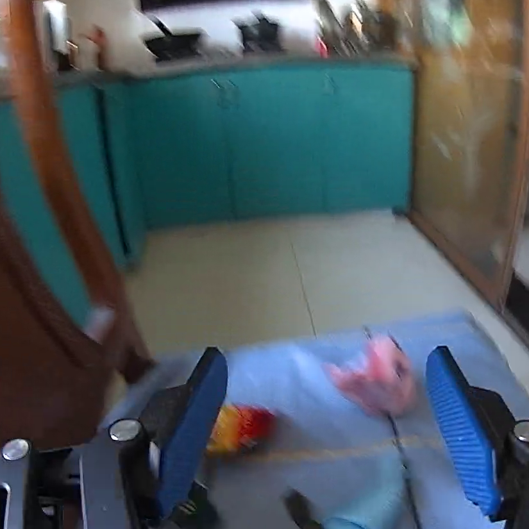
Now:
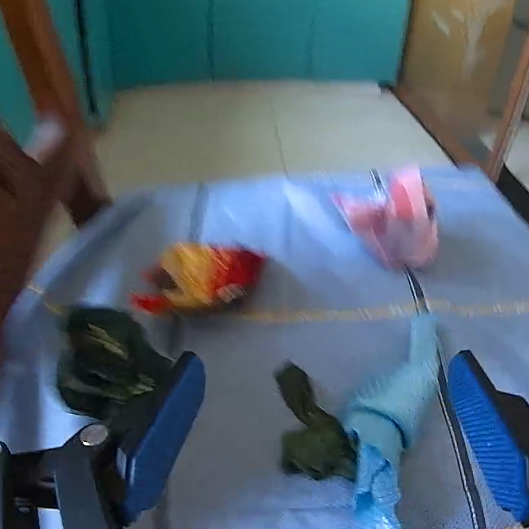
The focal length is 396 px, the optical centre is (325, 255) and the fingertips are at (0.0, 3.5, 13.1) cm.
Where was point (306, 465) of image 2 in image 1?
out of view
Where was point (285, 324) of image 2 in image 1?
[290, 462]
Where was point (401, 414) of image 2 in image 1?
[371, 525]
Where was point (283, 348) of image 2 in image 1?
[288, 480]
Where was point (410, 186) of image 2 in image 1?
[382, 354]
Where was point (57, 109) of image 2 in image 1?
[105, 296]
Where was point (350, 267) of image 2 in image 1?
[343, 416]
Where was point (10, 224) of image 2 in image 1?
[82, 392]
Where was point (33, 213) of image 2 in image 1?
[97, 383]
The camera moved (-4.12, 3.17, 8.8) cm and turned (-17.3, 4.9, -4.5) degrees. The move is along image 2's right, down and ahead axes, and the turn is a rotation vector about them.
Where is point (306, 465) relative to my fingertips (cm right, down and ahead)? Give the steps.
Match in image 1: out of view, so can't triangulate
Depth ≈ 17.3 cm
Right of the camera ≈ -0.9 cm
Down from the camera ≈ 10.2 cm
From the fingertips = (right, down, depth) - fingertips = (-0.9, 10.2, 17.3) - (0.0, 3.5, 13.1) = (-0.9, 6.7, 4.2) cm
Between the fingers? no
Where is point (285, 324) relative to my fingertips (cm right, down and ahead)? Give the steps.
Match in image 1: (290, 462)
Lens distortion: too large to triangulate
Depth ≈ 25.2 cm
Right of the camera = (x - centre x) · depth / focal length = (285 - 325) · 25.2 / 396 = -2.5 cm
Down from the camera = (y - centre y) · depth / focal length = (324 - 255) · 25.2 / 396 = 4.4 cm
From the fingertips = (right, down, depth) - fingertips = (-2.5, 4.4, 25.2) - (0.0, 3.5, 13.1) = (-2.5, 0.9, 12.1) cm
Between the fingers? no
